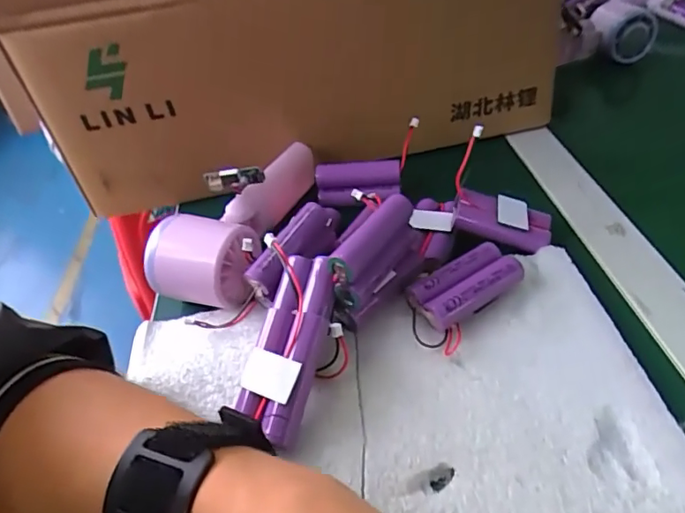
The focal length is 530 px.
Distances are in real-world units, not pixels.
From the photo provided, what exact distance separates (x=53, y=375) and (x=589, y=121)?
64.5 cm

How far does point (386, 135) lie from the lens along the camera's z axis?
0.507m

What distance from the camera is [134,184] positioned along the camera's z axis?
442mm

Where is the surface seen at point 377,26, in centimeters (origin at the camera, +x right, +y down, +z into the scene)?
(1.8, -11.5, 26.6)

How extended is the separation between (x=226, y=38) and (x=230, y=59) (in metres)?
0.036

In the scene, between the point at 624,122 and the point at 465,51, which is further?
the point at 624,122

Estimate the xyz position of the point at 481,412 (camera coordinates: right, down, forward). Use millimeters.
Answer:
(70, 78, 263)

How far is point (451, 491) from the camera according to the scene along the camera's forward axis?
0.778 feet

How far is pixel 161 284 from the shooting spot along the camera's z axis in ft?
1.139

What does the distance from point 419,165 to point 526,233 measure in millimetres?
181

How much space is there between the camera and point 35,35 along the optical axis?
1.204 feet

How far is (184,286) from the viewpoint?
343 mm

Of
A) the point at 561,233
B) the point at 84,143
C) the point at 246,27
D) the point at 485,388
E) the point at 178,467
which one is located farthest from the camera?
the point at 84,143

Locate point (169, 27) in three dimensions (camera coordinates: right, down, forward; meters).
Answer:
(-0.125, -0.167, 0.400)

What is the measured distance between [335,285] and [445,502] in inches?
4.76

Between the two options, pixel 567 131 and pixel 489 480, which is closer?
pixel 489 480

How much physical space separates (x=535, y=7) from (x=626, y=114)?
423 millimetres

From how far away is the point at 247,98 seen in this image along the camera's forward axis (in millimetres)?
463

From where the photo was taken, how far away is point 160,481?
19.0 cm

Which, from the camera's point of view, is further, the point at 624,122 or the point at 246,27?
the point at 624,122

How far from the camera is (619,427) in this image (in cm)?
24.7

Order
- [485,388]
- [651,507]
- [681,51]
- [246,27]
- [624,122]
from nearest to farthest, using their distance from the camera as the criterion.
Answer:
[651,507], [485,388], [246,27], [681,51], [624,122]

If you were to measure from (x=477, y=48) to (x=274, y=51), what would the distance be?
13.4 centimetres
